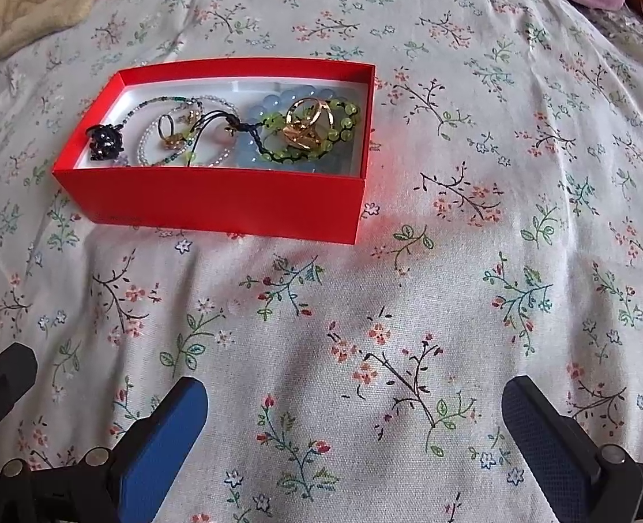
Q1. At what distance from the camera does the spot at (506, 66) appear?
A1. Approximately 257 mm

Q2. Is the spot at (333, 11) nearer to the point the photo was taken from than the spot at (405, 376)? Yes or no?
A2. No

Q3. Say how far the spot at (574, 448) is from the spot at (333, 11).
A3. Approximately 371 mm

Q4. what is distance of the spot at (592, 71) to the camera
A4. Approximately 247 mm

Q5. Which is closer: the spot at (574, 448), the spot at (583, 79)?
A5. The spot at (574, 448)

